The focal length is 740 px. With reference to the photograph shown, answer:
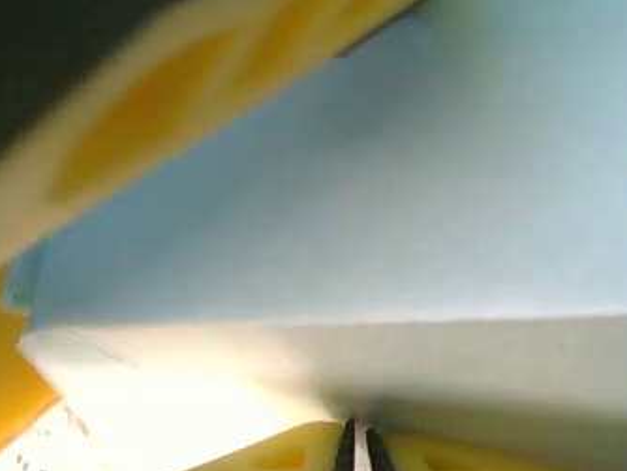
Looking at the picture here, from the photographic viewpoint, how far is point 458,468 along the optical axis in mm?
76

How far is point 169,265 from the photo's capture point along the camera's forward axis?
0.299ft

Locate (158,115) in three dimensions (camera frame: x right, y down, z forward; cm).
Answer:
(-0.9, -0.7, 4.1)

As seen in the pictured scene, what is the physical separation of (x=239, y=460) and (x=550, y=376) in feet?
0.111

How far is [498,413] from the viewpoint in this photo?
3.02 inches

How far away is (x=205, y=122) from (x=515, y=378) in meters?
0.040

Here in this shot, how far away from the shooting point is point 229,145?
0.303ft

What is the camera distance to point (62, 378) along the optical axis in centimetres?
11.3

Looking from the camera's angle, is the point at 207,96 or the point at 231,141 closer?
the point at 207,96

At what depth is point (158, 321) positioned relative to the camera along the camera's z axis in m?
0.088

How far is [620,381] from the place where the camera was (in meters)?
0.065

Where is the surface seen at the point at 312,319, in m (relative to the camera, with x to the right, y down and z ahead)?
(0.000, 0.008, 0.075)

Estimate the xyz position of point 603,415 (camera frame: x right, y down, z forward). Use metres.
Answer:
(0.028, 0.017, 0.071)

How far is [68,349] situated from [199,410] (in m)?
0.020

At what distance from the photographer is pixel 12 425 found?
0.127m

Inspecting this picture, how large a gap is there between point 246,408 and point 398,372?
0.097 feet

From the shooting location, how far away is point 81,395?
0.117m

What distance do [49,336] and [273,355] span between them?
0.037m
